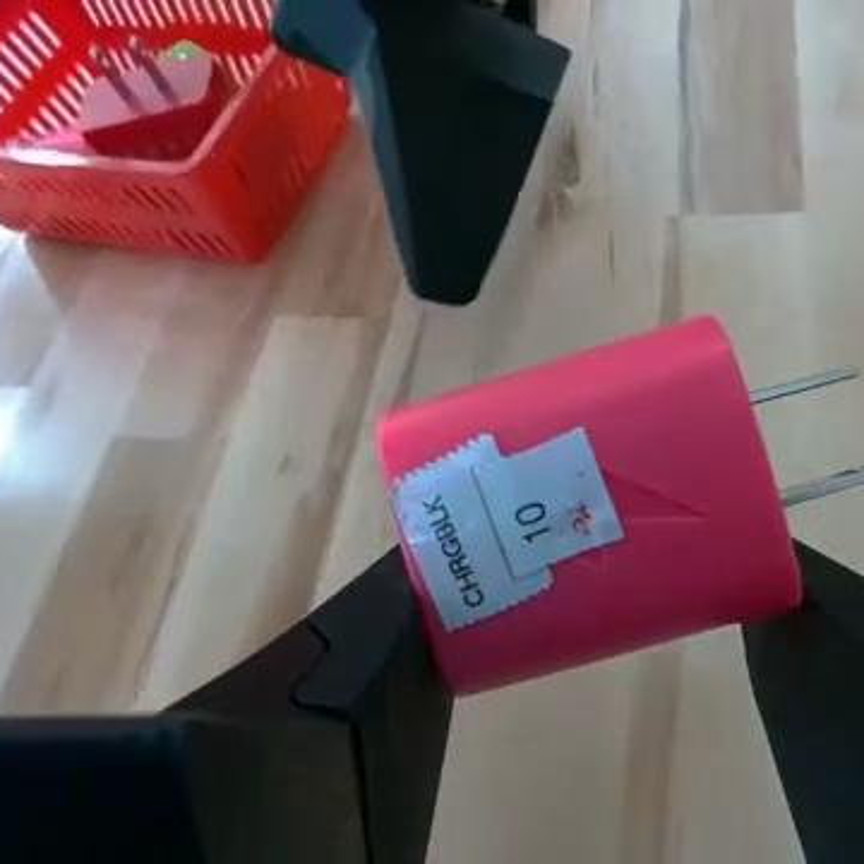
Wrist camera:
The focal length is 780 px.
Query: the white label at pixel (543, 483), width
Give it in cm. Number only.
Result: 1.1
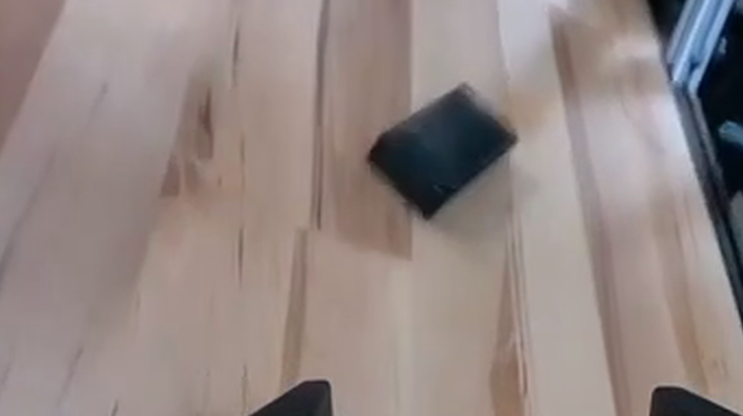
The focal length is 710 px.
Query: the dark block at pixel (449, 142), width
Give it in cm. Number only.
Result: 3.3
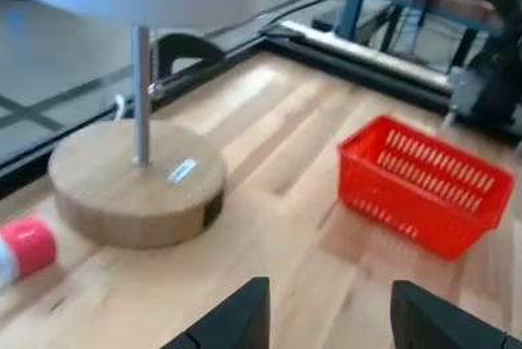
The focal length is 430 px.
Query: the basket at pixel (411, 202), width
Give it in cm. Number only.
Result: 15.3
